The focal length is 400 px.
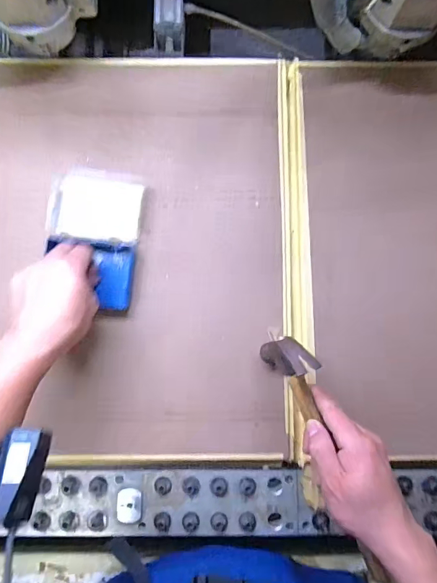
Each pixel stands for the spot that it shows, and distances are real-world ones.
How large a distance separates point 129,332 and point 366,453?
294mm

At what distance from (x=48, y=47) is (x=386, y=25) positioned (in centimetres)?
38.0

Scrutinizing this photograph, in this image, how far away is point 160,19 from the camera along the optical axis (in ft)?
1.780

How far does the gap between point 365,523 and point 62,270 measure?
1.231 ft

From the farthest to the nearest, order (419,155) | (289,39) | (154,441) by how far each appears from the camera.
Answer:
1. (289,39)
2. (419,155)
3. (154,441)

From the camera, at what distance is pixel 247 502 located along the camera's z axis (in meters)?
0.490

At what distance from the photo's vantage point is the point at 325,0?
403 millimetres

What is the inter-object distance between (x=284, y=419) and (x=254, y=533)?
0.477 feet

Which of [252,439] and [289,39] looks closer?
[252,439]

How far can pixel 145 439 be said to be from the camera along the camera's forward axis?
467 mm

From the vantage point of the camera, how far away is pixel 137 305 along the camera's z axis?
19.65 inches

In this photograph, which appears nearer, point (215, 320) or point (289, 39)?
point (215, 320)

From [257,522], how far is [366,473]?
19.7 centimetres

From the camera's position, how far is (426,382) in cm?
50.8

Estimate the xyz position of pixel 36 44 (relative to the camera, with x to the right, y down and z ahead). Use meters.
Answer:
(-0.206, -0.280, 0.448)

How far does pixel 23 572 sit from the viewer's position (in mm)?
531

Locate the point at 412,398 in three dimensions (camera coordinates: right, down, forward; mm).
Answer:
(249, 137, 507)

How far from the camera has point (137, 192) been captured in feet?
1.629

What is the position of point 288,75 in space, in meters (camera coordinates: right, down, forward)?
(0.094, -0.292, 0.536)

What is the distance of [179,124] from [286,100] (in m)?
0.147

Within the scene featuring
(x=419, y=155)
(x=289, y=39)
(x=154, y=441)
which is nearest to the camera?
(x=154, y=441)

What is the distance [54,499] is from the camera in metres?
0.488
